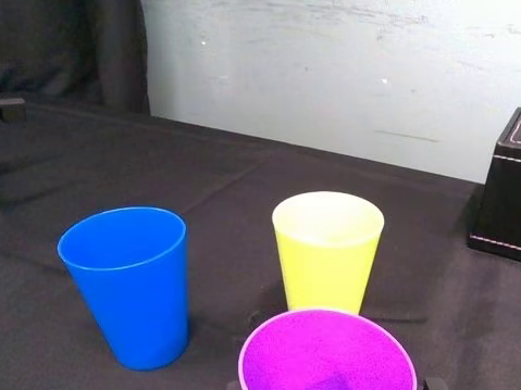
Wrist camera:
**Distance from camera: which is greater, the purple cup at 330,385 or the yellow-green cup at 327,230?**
The yellow-green cup, I'd say.

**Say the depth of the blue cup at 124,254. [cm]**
26.1 cm.

